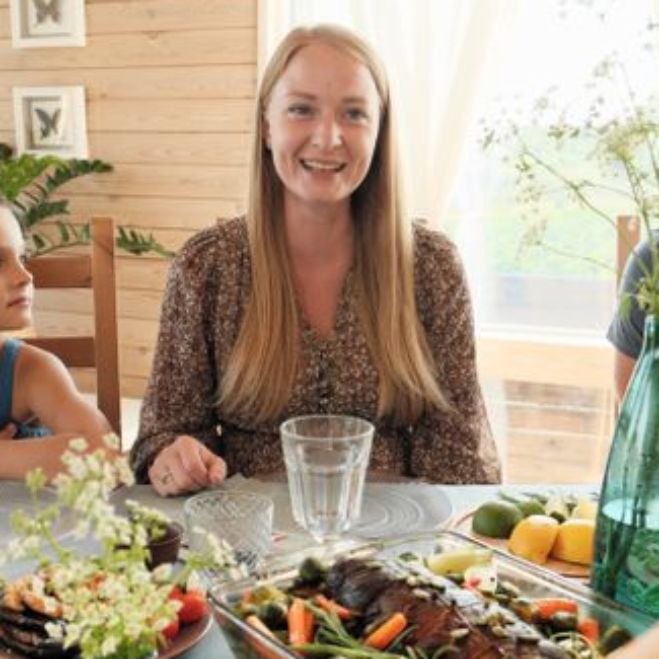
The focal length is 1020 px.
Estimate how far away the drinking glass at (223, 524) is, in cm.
129.7
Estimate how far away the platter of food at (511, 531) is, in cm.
140.4
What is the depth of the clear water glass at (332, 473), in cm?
127.0
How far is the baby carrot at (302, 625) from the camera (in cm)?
102.0
